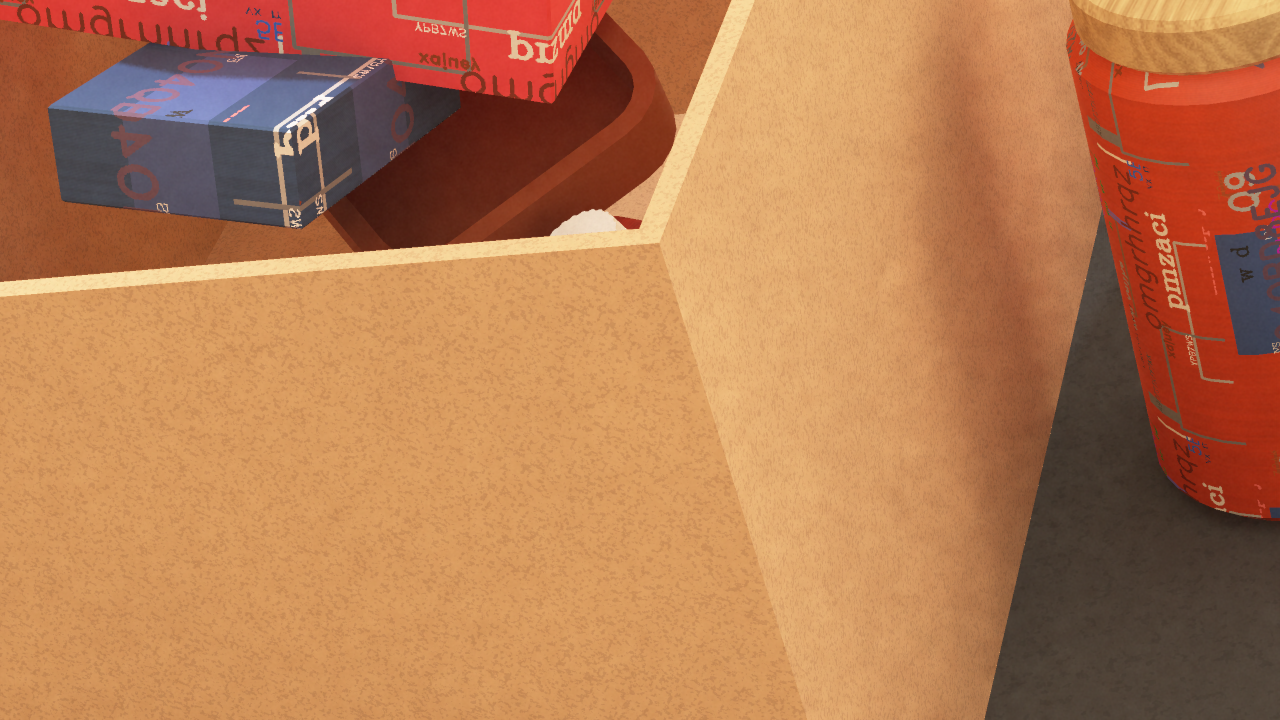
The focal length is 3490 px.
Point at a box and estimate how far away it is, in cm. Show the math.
Position in the image: (236, 132)
Endpoints: (50, 124), (408, 147)
Size in the image = √((408 − 50)² + (147 − 124)²) = 359 px
Physical size ≈ 9.6 cm
Distance = focal length × physical size / size in the image = 3490 × 9.6 / 359 = 93.3 cm
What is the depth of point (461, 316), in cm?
67.6
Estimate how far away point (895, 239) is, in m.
0.809
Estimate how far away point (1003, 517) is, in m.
0.888
